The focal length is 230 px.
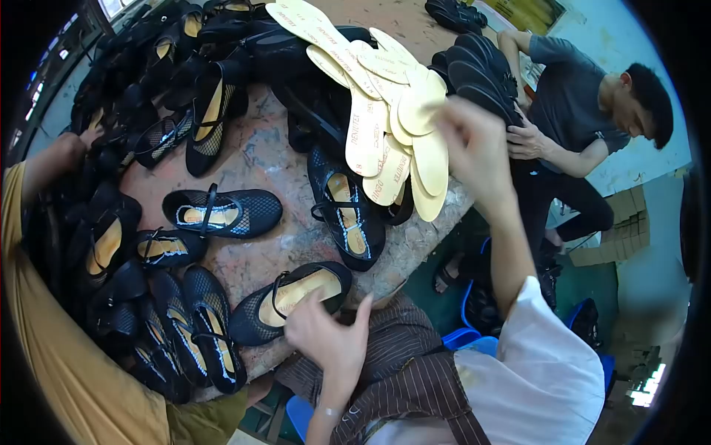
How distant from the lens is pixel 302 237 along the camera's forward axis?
0.402 m

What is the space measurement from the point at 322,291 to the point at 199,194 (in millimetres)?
329

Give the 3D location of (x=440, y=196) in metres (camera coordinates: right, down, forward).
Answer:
(0.133, -0.043, 0.319)

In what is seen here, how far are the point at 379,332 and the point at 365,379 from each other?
11.2 cm

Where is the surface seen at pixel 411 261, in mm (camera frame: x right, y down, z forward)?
(114, 68, 416)

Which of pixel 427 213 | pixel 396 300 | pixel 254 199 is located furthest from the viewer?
pixel 396 300

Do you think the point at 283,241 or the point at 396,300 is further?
the point at 396,300

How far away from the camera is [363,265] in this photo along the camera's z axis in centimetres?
37.4

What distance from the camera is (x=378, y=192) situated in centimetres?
27.9

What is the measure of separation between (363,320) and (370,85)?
12.83 inches

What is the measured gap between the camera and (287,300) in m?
0.376

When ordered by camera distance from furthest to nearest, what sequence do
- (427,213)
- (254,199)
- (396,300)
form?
1. (396,300)
2. (254,199)
3. (427,213)

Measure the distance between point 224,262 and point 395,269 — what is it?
1.059ft

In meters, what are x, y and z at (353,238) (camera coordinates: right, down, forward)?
(0.004, 0.023, 0.400)

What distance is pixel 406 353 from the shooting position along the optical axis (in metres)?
0.372

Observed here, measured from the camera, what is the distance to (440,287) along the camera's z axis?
3.561 ft

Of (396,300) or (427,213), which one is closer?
(427,213)

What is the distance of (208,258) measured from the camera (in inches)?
14.92

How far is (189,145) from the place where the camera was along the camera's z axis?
0.377 meters

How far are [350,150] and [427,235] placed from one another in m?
0.247

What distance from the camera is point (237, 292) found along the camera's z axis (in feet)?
1.250

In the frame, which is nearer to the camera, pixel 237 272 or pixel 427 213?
pixel 427 213

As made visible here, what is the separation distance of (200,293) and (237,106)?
1.288ft
